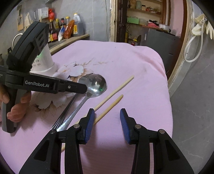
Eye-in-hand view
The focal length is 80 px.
Depth estimate for the point at <105, 34>, please. Use mm. Leave out the unit.
=> 626
Work out how far the spoon at <96, 85> is from the point at <105, 34>. Use mm. Leave out the unit.
=> 679
In this picture, how far from the camera is the spoon at <96, 85>? Use mm. Leave out the unit.
=> 153
How far is it from the point at <131, 64> over to the white slotted utensil holder at <45, 60>? Use mm. Leave out the unit.
=> 256
